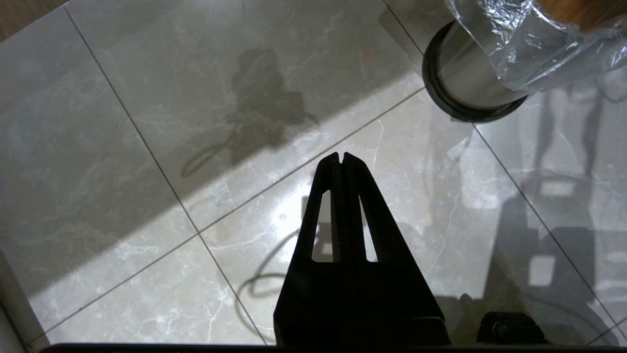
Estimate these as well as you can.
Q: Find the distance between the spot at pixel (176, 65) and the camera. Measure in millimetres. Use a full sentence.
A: The estimated depth of the spot at pixel (176, 65) from the camera is 709 mm.
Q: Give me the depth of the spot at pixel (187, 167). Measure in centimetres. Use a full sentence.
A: From the lens, the spot at pixel (187, 167) is about 68.3 cm away.
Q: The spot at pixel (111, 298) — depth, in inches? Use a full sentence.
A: The camera sees the spot at pixel (111, 298) at a depth of 26.2 in.
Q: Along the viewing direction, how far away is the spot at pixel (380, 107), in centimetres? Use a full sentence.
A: Seen from the camera, the spot at pixel (380, 107) lies at a depth of 68.7 cm.
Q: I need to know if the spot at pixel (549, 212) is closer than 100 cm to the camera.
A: Yes
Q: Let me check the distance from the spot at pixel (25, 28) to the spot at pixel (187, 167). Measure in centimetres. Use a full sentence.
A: A straight line from the spot at pixel (25, 28) to the spot at pixel (187, 167) would be 50.8 cm long.
